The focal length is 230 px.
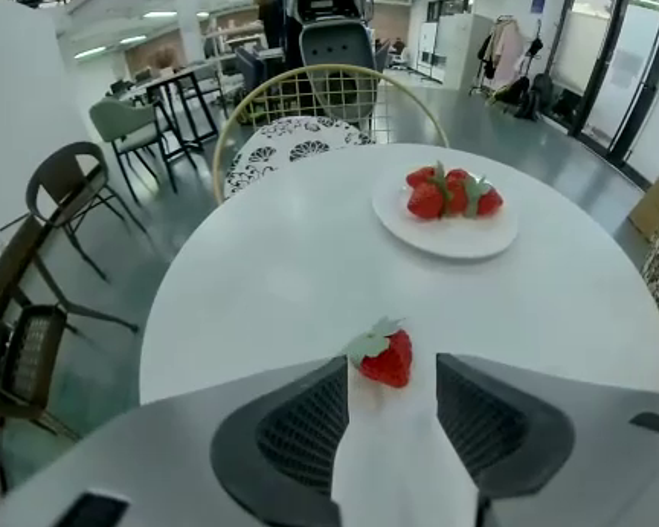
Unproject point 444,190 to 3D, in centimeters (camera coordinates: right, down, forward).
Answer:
(10.1, -6.6, 18.1)

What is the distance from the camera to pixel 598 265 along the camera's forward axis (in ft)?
0.443

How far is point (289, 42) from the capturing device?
30.67 inches

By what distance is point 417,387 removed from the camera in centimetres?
12.1

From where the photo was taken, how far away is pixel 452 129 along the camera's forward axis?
2.042m

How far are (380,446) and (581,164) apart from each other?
3371mm

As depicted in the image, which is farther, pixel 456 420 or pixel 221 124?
pixel 221 124

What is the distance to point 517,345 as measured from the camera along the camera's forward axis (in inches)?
4.68

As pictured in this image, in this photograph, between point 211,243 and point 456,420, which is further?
point 211,243

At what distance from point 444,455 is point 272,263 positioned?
178 millimetres

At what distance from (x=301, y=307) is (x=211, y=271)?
9.2 cm

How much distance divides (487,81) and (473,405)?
4.886m

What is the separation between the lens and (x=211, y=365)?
0.149 metres

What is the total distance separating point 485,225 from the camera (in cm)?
18.2

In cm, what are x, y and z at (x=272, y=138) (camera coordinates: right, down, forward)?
(-15.1, -29.9, 53.1)

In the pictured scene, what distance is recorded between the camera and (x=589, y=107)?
57.62 inches

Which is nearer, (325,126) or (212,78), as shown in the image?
(325,126)
